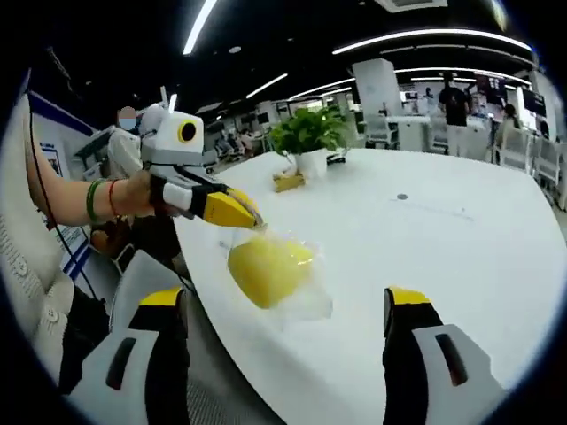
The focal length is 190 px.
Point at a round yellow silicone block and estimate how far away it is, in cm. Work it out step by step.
Pixel: (268, 267)
Opposite edges: (253, 237), (291, 293)
Span in pixels = sqrt((291 - 253)**2 + (293 - 237)**2) = 68 px
Physical span ~ 6.3 cm
Depth = focal length * physical span / span in pixels = 190 * 6.3 / 68 = 17.6 cm
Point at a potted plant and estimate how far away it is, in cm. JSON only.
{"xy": [310, 133], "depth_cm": 72.6}
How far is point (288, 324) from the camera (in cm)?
26.9
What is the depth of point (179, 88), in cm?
322.5
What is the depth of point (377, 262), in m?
0.330
